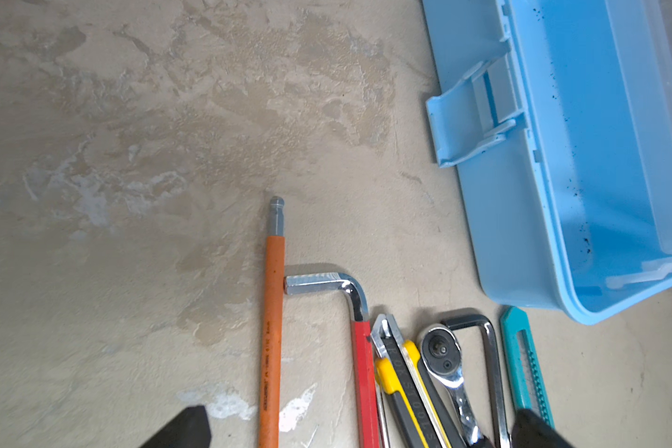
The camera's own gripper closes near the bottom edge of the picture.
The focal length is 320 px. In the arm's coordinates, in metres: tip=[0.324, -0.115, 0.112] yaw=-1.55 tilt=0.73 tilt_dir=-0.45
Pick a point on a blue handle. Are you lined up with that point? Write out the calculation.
Blue handle: pixel (514, 321)
Going straight down, the gripper lands at: (290, 370)
Offset right in the picture ≈ 0.169 m
Offset up in the picture ≈ 0.023 m
Picture right, in the arm's axes = (cos(yaw), sin(yaw)) = (cos(-1.55), sin(-1.55)) = (0.021, -1.000)
Picture up, in the arm's axes = (-sin(yaw), cos(yaw)) = (1.000, 0.021)
Move = offset right × picture right + offset up × picture up = 0.169 × (0.021, -1.000) + 0.023 × (1.000, 0.021) = (0.027, -0.169) m
Goal = tip + move = (0.324, -0.115) + (0.027, -0.169) = (0.351, -0.284) m
Distance to move = √(0.027² + (-0.169)²) = 0.171 m
Lined up (within 0.02 m)? 0.171 ≥ 0.02, so no
